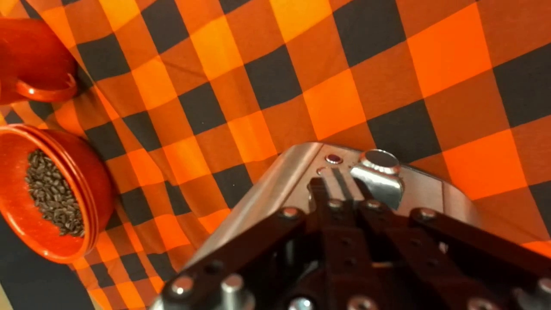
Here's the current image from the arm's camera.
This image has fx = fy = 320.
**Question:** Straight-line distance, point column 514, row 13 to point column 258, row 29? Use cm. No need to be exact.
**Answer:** 16 centimeters

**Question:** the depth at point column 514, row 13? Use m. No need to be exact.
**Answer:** 0.18 meters

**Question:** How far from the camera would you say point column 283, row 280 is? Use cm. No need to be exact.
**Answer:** 12 centimeters

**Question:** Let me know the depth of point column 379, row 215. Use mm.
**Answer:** 124 millimeters

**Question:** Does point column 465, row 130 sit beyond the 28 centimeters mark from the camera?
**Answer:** no

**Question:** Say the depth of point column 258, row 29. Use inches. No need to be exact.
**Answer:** 10 inches

